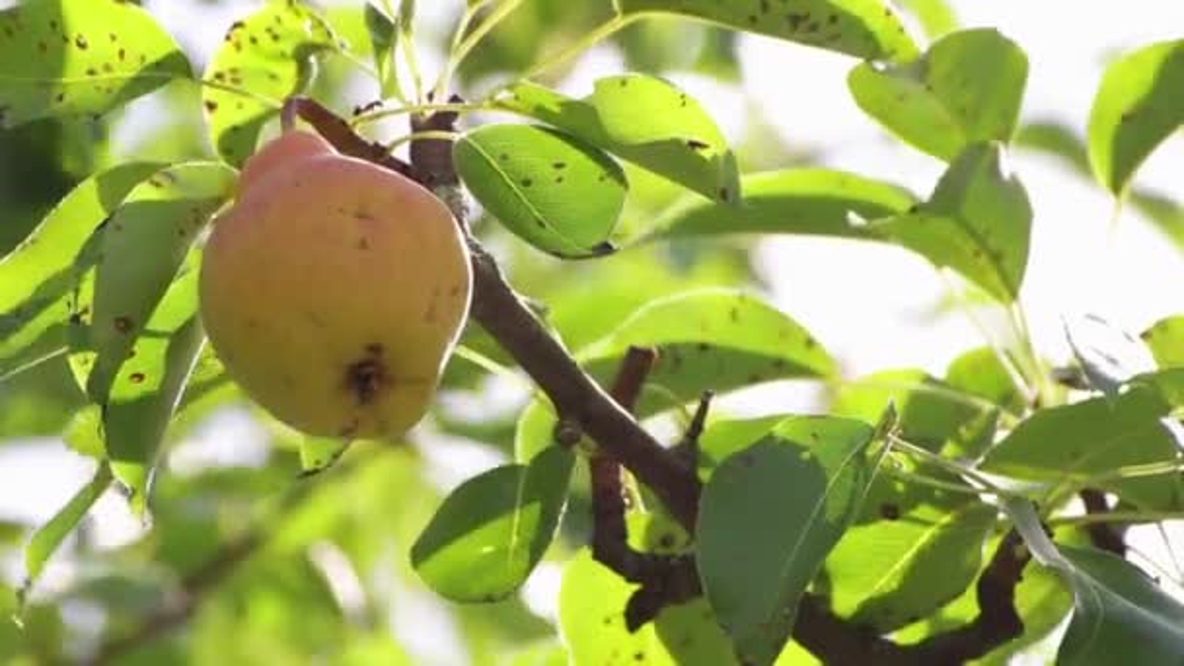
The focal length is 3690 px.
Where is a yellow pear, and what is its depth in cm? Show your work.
Position in the image: (333, 291)
Opposite edges: (283, 135), (380, 435)
Apparent size = sqrt((380 - 283)^2 + (435 - 135)^2) = 315 px
Physical size: about 6.8 cm
Depth = focal length * physical size / apparent size = 3690 * 6.8 / 315 = 79.7 cm
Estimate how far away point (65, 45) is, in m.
0.875
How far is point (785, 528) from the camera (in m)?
0.818
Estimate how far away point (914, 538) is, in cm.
90.1
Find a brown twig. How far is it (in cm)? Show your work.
Position in the image: (579, 388)
Opposite edges: (470, 244), (692, 532)
Apparent size = sqrt((692 - 470)^2 + (532 - 244)^2) = 364 px
Physical size: about 8.7 cm
Depth = focal length * physical size / apparent size = 3690 * 8.7 / 364 = 88.2 cm
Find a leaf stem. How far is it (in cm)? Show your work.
Position in the image: (417, 110)
Opposite edges: (349, 121), (489, 106)
Apparent size = sqrt((489 - 349)^2 + (121 - 106)^2) = 141 px
Physical size: about 3.4 cm
Depth = focal length * physical size / apparent size = 3690 * 3.4 / 141 = 89.0 cm
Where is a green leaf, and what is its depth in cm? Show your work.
Position in the image: (789, 205)
Opposite edges: (655, 224), (910, 193)
Apparent size = sqrt((910 - 655)^2 + (224 - 193)^2) = 257 px
Physical size: about 7.0 cm
Depth = focal length * physical size / apparent size = 3690 * 7.0 / 257 = 100.5 cm
